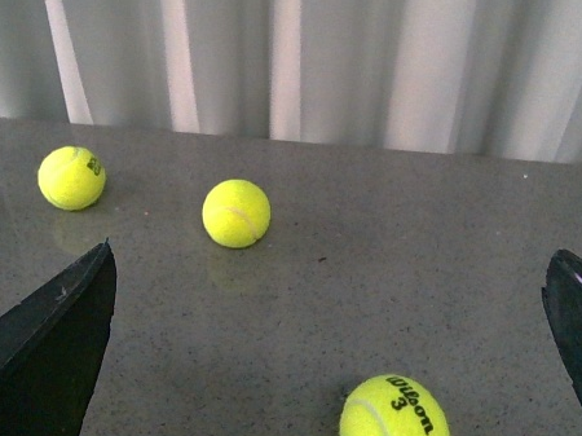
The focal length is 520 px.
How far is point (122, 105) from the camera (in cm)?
74.6
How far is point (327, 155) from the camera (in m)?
0.69
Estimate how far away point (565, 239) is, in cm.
54.9
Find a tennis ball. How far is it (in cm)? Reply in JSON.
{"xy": [389, 412], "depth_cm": 30.3}
